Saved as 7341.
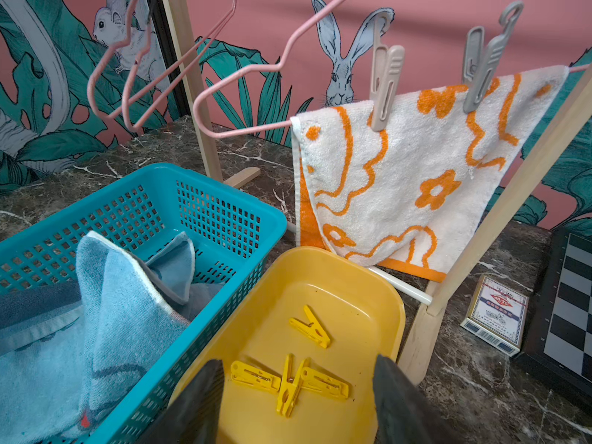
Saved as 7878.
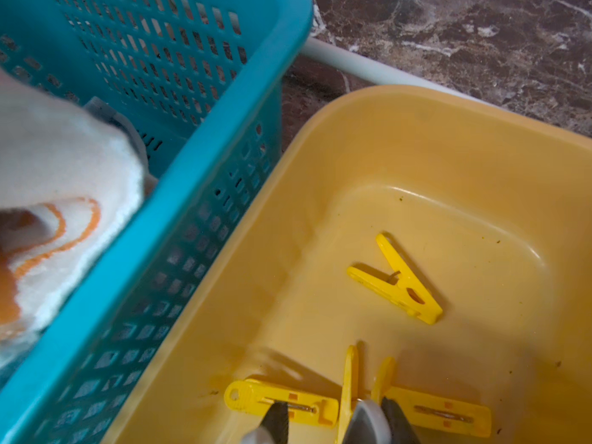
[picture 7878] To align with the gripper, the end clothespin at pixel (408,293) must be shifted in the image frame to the left.
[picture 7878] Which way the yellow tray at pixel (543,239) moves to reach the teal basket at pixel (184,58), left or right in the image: left.
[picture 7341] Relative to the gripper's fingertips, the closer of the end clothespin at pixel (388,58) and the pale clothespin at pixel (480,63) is the end clothespin.
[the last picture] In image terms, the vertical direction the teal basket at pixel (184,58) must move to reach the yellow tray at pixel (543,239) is down.
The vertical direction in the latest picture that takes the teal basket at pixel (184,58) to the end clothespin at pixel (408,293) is down.
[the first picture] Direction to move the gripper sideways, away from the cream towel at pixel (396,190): left.
